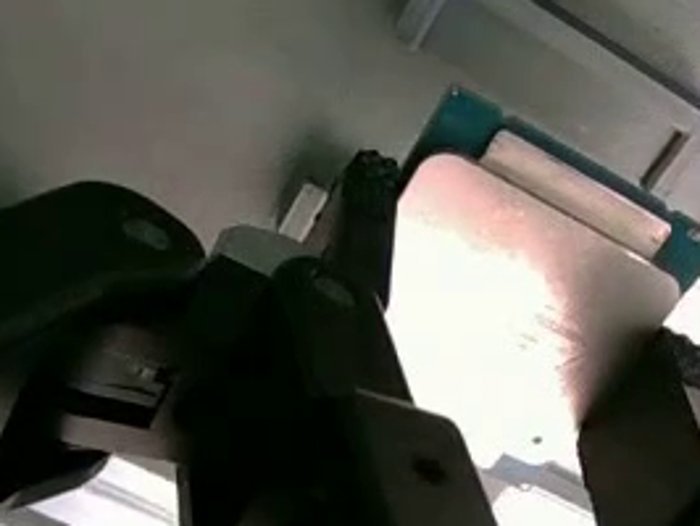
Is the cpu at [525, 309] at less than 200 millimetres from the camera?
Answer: yes
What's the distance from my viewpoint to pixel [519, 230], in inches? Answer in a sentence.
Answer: Pixel [519, 230] is at a depth of 5.6 inches.
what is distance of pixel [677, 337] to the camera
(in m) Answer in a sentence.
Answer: Along the camera's viewing axis, pixel [677, 337] is 0.145 metres out.
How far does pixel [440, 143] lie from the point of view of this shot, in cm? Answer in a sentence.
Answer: From the lens, pixel [440, 143] is about 13.7 centimetres away.
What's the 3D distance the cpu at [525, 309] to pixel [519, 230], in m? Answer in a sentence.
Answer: The straight-line distance between the cpu at [525, 309] and pixel [519, 230] is 0.012 metres.
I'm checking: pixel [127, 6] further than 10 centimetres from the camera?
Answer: yes
